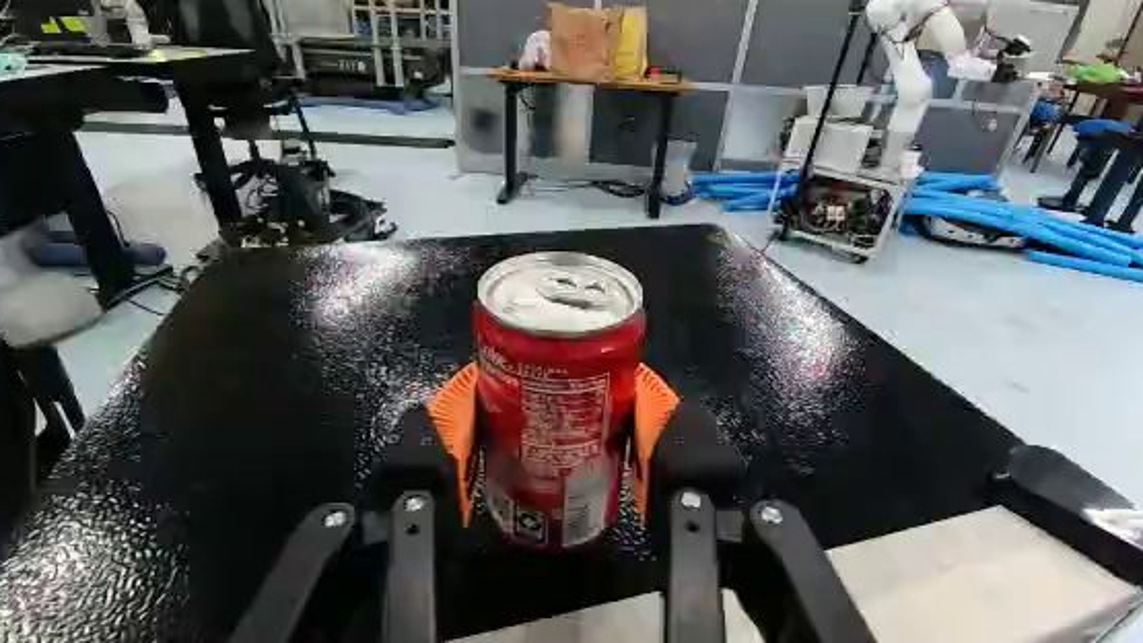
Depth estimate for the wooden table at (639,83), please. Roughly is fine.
237 cm

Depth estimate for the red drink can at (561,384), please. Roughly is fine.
15 cm

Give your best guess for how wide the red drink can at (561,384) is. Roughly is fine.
5 cm

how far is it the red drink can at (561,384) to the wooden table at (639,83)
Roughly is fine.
251 cm

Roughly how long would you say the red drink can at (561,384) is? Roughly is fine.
11 cm

